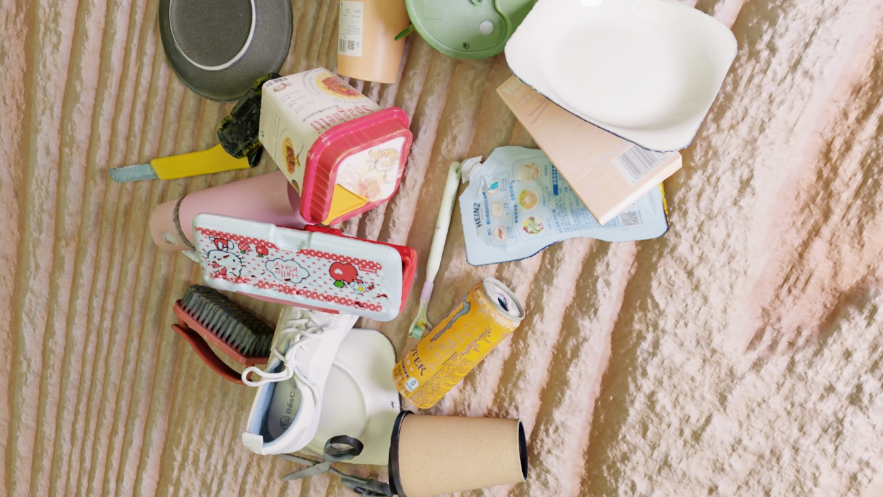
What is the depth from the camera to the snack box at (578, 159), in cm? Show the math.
Edge pixels: (511, 76), (619, 213)
Real span parallel to the image plane ≈ 15.2 cm
Apparent span = √((619 - 511)² + (213 - 76)²) = 174 px
Focal length ≈ 630 px
Distance from the camera = focal length · real span / apparent span = 630 · 15.2 / 174 = 55.0 cm
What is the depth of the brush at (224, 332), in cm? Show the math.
Edge pixels: (174, 302), (265, 362)
Real span parallel to the image plane ≈ 12.6 cm
Apparent span = √((265 - 174)² + (362 - 302)²) = 109 px
Distance from the camera = focal length · real span / apparent span = 630 · 12.6 / 109 = 72.8 cm
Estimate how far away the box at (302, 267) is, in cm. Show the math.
Edge pixels: (193, 243), (413, 281)
Real span parallel to the image plane ≈ 20.9 cm
Apparent span = √((413 - 193)² + (281 - 243)²) = 223 px
Distance from the camera = focal length · real span / apparent span = 630 · 20.9 / 223 = 59.0 cm
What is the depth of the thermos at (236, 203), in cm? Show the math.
Edge pixels: (148, 227), (299, 198)
Real span parallel to the image plane ≈ 17.1 cm
Apparent span = √((299 - 148)² + (227 - 198)²) = 154 px
Distance from the camera = focal length · real span / apparent span = 630 · 17.1 / 154 = 70.0 cm
